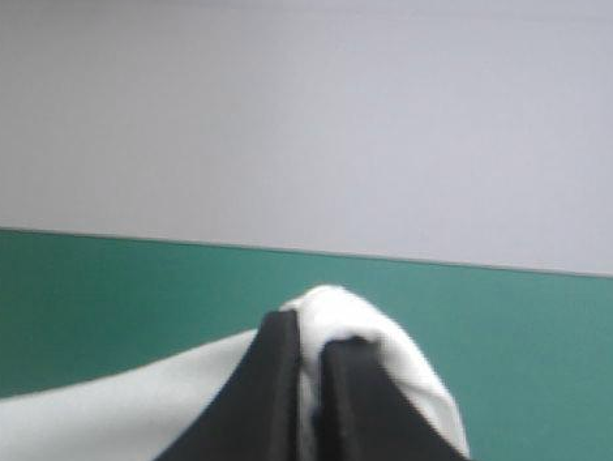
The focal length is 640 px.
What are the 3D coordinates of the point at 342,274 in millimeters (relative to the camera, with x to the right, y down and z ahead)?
(34, 41, 606)

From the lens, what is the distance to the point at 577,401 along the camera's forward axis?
1.724ft

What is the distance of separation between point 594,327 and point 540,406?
9.6 centimetres

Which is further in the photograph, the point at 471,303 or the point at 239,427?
the point at 471,303

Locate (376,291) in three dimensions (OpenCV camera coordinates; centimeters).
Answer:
(6.4, 5.6, 59.3)

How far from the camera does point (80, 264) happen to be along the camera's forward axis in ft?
2.023

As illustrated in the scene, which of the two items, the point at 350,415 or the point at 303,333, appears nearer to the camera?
the point at 350,415

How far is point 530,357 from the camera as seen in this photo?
551mm

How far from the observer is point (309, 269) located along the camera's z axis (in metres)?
0.610

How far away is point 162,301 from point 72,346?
0.272ft

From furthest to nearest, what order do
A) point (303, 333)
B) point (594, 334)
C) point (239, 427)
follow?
point (594, 334) → point (303, 333) → point (239, 427)

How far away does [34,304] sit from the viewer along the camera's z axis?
588mm

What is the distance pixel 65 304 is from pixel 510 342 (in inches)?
15.43

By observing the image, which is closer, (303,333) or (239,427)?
(239,427)

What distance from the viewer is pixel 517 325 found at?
57.0 centimetres

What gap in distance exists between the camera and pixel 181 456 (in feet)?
0.248

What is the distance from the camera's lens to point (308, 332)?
110 mm

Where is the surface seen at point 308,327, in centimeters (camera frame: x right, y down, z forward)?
(0.0, 1.6, 11.1)

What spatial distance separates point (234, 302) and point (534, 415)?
26.5 centimetres

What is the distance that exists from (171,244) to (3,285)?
0.508 feet

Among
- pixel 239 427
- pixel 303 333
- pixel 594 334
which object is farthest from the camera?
pixel 594 334

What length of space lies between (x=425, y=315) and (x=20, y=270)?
37.8 cm

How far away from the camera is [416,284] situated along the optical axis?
0.599 meters
